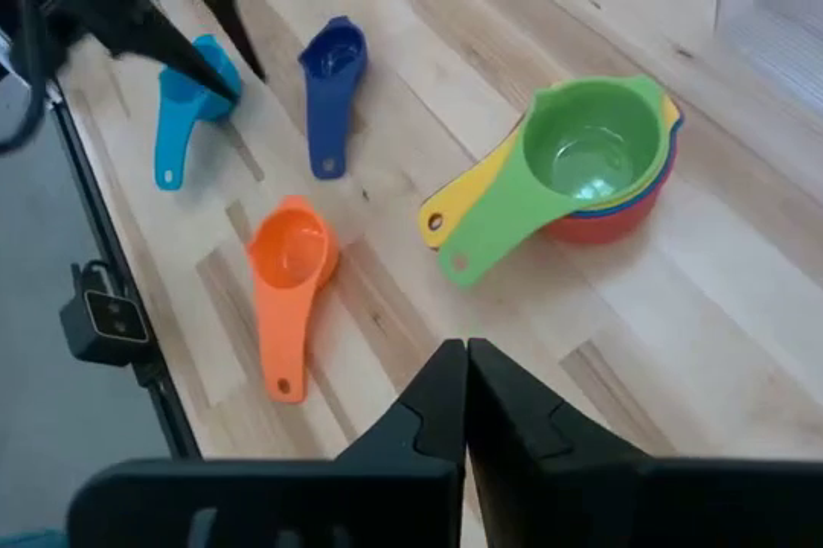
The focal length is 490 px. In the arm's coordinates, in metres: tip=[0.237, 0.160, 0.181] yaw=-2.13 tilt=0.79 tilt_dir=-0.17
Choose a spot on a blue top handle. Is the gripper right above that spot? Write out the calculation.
Blue top handle: pixel (336, 54)
Going straight down, the gripper lands at: (560, 421)
Error right in the image ≈ -0.148 m
Error up in the image ≈ 0.290 m
Image right, in the arm's axes = (cos(yaw), sin(yaw)) = (cos(-2.13), sin(-2.13)) = (-0.531, -0.848)
Image up, in the arm's axes = (-sin(yaw), cos(yaw)) = (0.848, -0.531)
Move = error right · image right + error up · image up = -0.148 · (-0.531, -0.848) + 0.290 · (0.848, -0.531) = (0.325, -0.028) m
Target = tip + move = (0.237, 0.160) + (0.325, -0.028) = (0.562, 0.132) m
Length of the move = √(0.325² + (-0.028)²) = 0.326 m
Lined up (within 0.02 m)? 0.326 ≥ 0.02, so no
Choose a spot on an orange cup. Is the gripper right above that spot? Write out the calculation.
Orange cup: pixel (291, 250)
Going straight down, the gripper lands at: (560, 421)
Error right in the image ≈ -0.175 m
Error up in the image ≈ 0.121 m
Image right, in the arm's axes = (cos(yaw), sin(yaw)) = (cos(-2.13), sin(-2.13)) = (-0.531, -0.848)
Image up, in the arm's axes = (-sin(yaw), cos(yaw)) = (0.848, -0.531)
Move = error right · image right + error up · image up = -0.175 · (-0.531, -0.848) + 0.121 · (0.848, -0.531) = (0.196, 0.084) m
Target = tip + move = (0.237, 0.160) + (0.196, 0.084) = (0.433, 0.244) m
Length of the move = √(0.196² + 0.084²) = 0.213 m
Lined up (within 0.02 m)? 0.213 ≥ 0.02, so no
